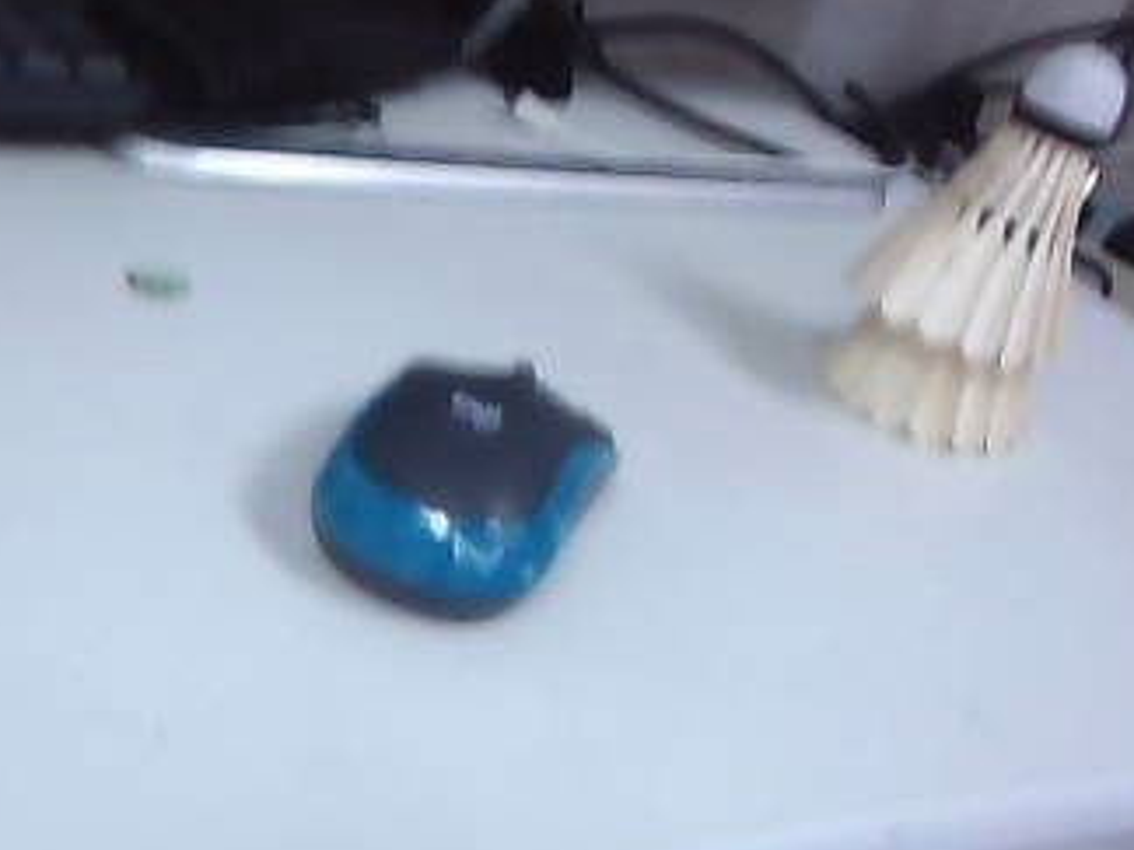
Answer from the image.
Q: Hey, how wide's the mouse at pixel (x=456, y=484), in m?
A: My estimate is 0.052m.
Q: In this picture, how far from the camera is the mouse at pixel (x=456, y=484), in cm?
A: Close to 33.1cm.
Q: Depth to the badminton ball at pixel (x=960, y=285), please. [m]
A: Depth: 0.451m.
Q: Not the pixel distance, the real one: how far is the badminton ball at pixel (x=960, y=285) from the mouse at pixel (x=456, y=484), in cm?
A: Around 20.0cm, point to point.
